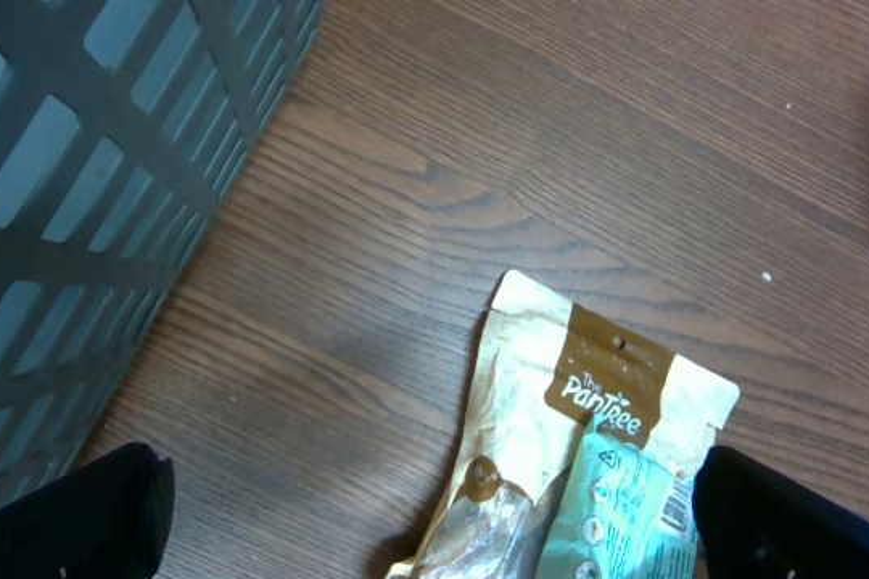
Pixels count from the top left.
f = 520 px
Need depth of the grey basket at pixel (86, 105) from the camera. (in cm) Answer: 11.2
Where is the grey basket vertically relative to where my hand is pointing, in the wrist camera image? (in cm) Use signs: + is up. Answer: 5.9
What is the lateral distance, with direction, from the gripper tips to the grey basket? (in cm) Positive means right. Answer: -7.1
